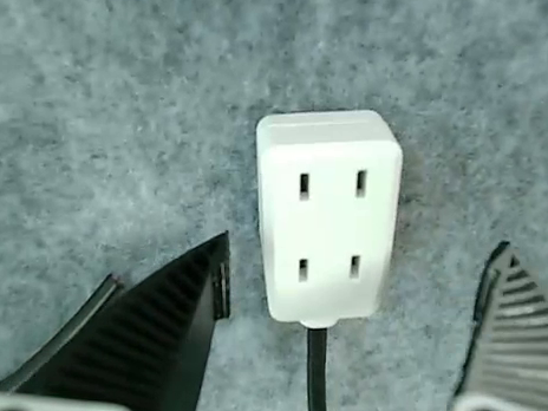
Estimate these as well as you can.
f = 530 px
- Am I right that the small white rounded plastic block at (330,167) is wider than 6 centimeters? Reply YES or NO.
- NO
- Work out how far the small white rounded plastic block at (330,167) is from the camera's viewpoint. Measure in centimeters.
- 10.8 centimeters
